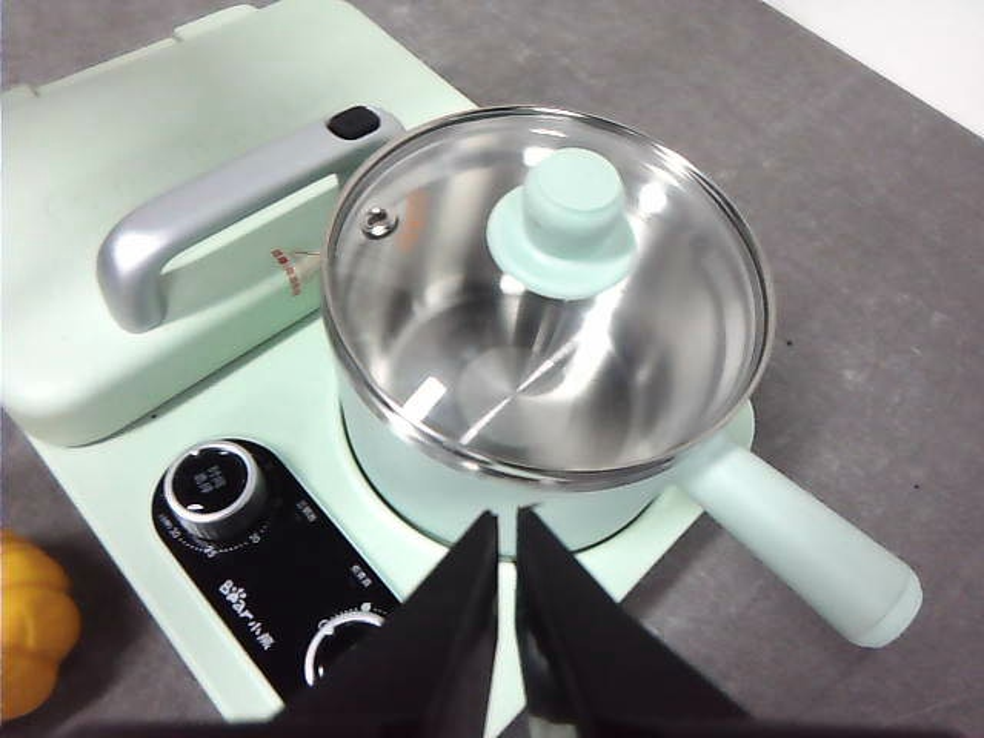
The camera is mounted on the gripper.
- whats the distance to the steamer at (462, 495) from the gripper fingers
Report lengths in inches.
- 4.2 inches, roughly.
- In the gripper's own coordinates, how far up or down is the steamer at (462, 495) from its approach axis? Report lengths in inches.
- You'd move 2.0 inches down.
